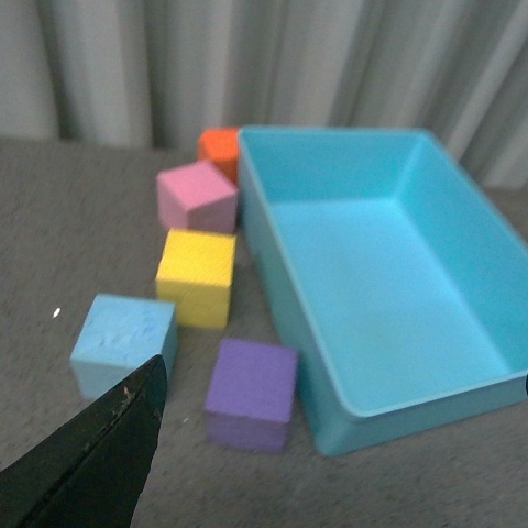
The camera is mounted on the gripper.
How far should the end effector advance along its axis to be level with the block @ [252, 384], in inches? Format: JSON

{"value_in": 5.7}

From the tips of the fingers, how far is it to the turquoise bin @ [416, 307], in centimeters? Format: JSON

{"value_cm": 38.8}

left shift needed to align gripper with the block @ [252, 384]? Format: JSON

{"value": true}

